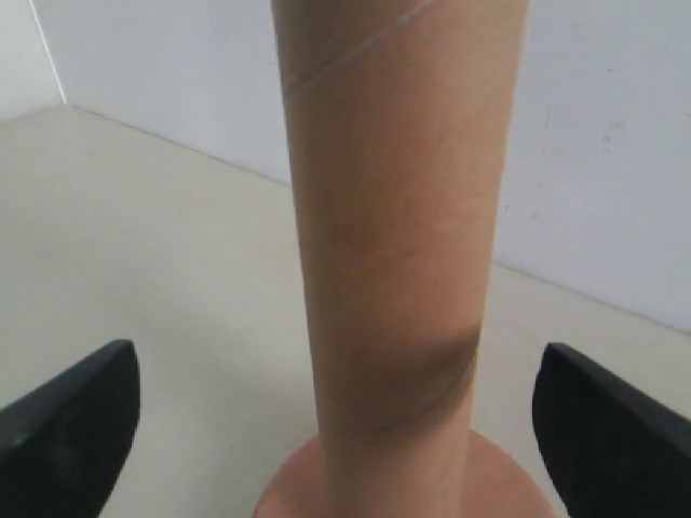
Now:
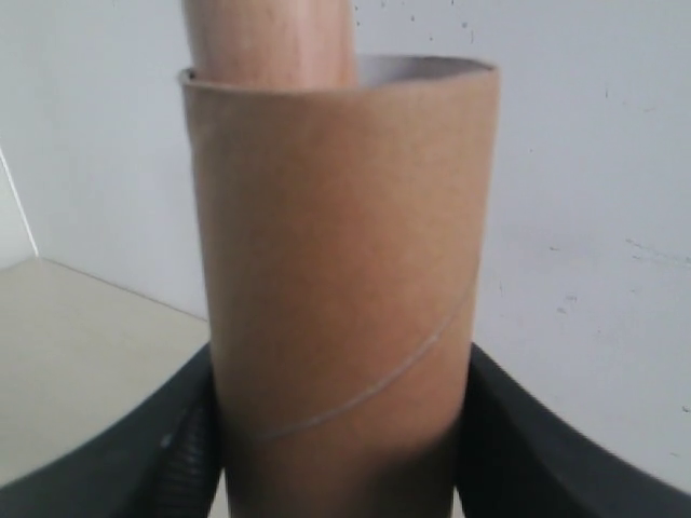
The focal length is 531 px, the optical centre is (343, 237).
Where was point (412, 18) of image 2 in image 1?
out of view
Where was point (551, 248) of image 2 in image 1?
[609, 72]
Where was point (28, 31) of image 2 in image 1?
out of view
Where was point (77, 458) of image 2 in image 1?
on the gripper
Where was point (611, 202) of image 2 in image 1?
[682, 17]
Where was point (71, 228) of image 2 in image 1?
[100, 71]
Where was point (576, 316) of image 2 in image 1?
[622, 146]
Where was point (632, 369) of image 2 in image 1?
[669, 200]
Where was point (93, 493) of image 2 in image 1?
on the gripper
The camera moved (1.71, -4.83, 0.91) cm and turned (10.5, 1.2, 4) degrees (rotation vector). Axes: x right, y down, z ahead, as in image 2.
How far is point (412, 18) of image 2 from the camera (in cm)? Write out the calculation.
Same point in image 1: out of view, so can't triangulate
Depth ≈ 28.2 cm
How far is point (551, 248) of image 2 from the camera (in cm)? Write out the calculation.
Same point in image 1: (609, 72)
Lens distortion: small
Corrected for the turn = (609, 72) rotated by (-10.5, -1.2, -4) degrees = (576, 158)
Shift in y = 158 - 248 = -90 px
Pixels from centre = 158 - 237 = -79 px
Depth = (focal length * move down - pixels from centre * move ahead) / shift = (531 * (-4.83) - (-79) * 0.91) / (-90) = (-2564.73 - (-71.89)) / (-90) = -2492.84 / (-90) = 27.7 cm
